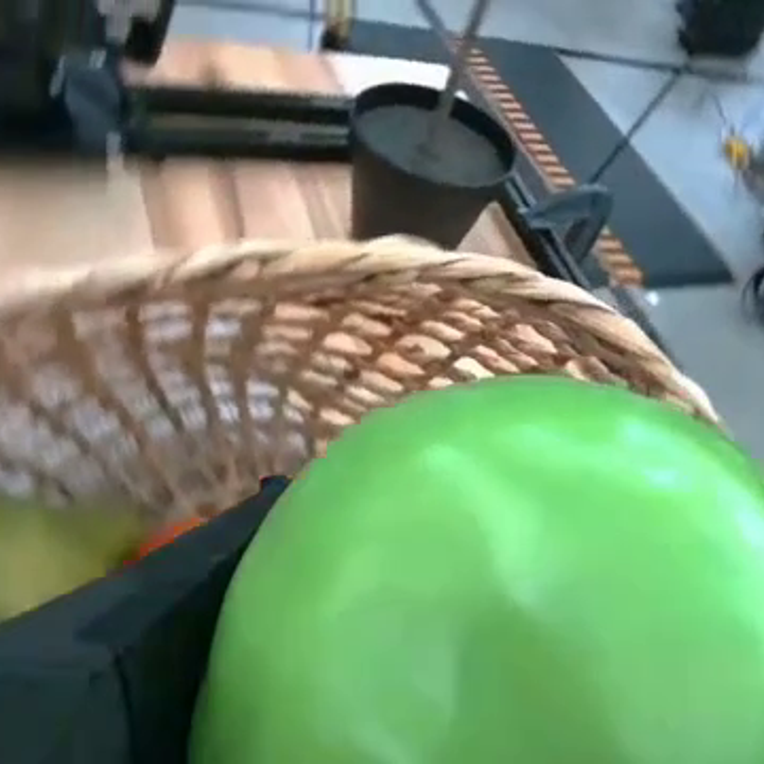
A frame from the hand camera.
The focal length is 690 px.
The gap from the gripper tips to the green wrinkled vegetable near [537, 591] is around 5 cm.
